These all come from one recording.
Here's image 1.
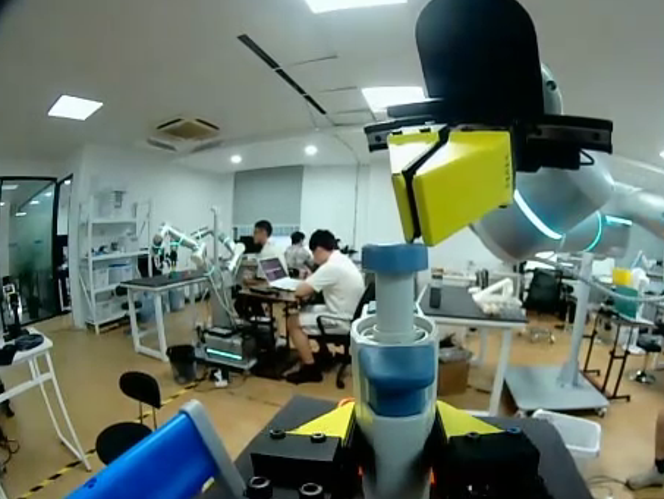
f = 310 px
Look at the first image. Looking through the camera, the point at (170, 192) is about 16.2 feet away.
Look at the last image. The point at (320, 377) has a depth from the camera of 7.9 feet.
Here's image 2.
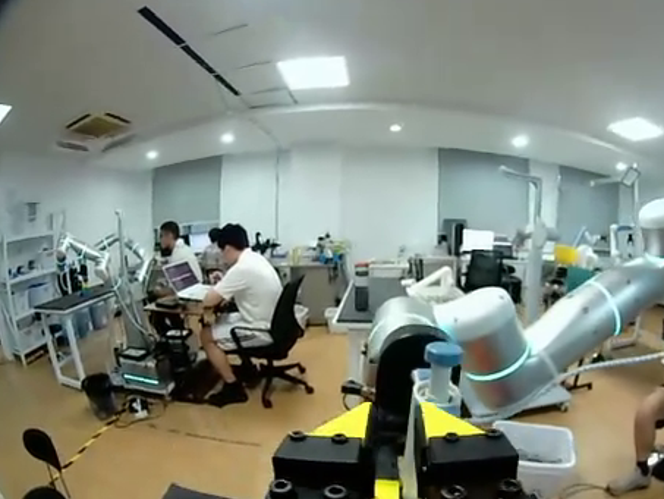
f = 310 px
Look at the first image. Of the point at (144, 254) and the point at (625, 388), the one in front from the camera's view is the point at (625, 388).
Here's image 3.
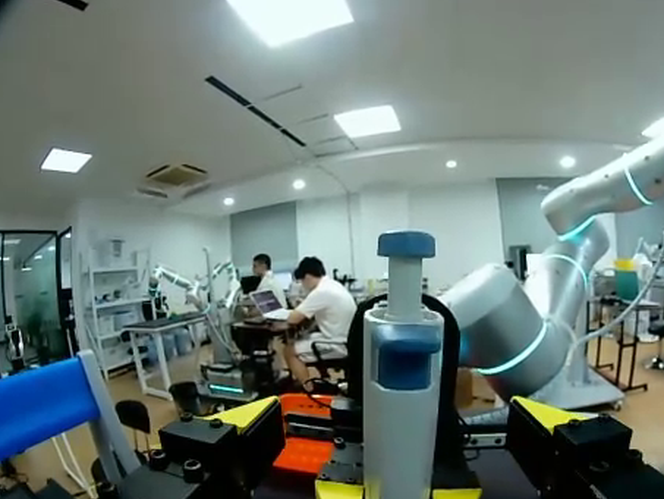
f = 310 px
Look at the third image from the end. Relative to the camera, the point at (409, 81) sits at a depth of 8.3 feet.
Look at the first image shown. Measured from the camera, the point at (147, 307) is 12.7 feet away.
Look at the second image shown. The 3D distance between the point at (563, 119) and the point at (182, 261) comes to 14.1 feet.
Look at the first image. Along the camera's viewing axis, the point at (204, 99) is 9.3 feet out.
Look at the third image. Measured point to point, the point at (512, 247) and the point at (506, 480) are 16.9 feet apart.
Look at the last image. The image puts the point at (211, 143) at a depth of 10.5 feet.
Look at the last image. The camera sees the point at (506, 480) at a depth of 1.0 feet.
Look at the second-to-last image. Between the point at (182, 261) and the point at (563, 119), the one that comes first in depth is the point at (182, 261).
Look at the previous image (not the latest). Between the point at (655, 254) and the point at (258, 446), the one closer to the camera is the point at (655, 254).
